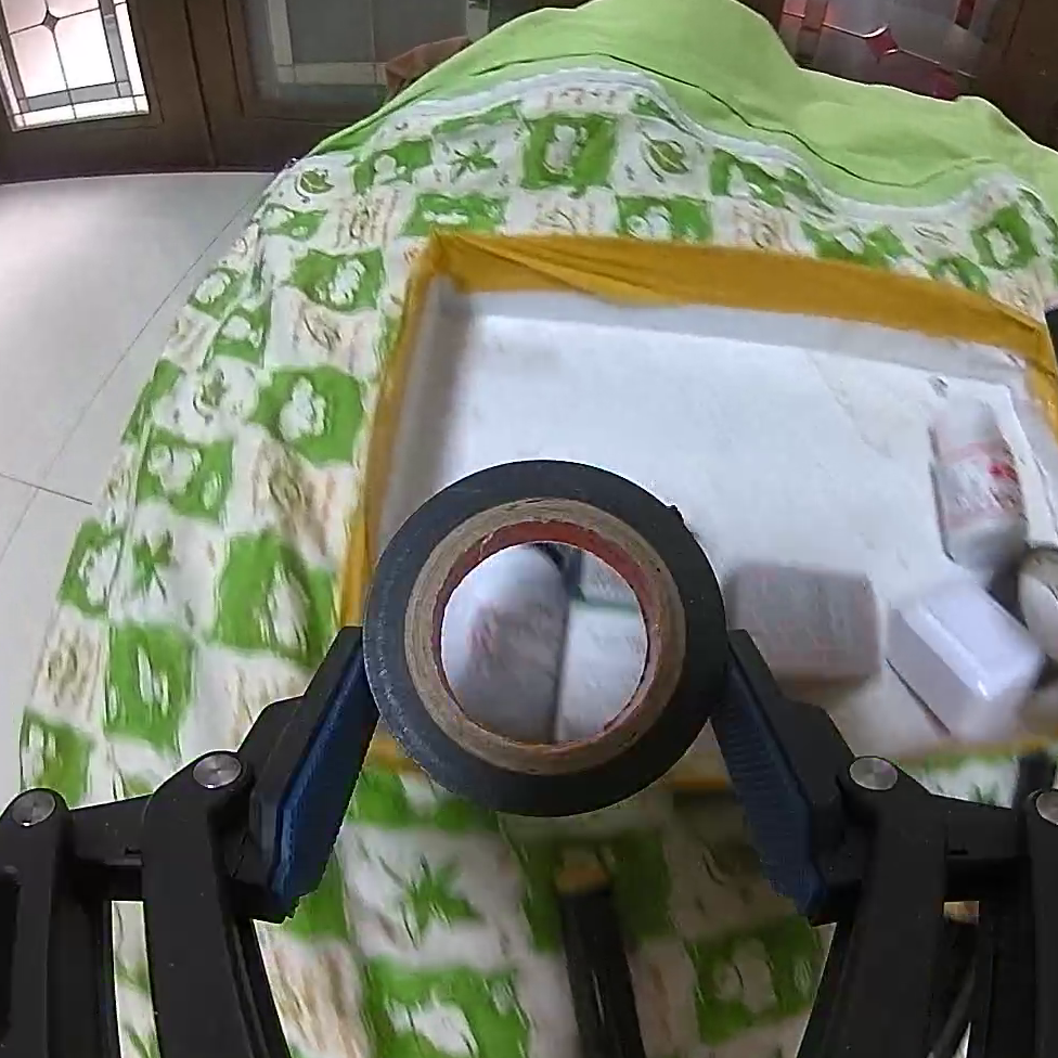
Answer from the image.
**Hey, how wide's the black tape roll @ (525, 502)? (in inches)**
2.4 in

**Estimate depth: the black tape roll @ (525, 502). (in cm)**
11.5 cm

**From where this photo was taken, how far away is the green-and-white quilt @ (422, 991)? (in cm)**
13.5 cm

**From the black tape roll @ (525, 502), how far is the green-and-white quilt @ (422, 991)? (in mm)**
139 mm

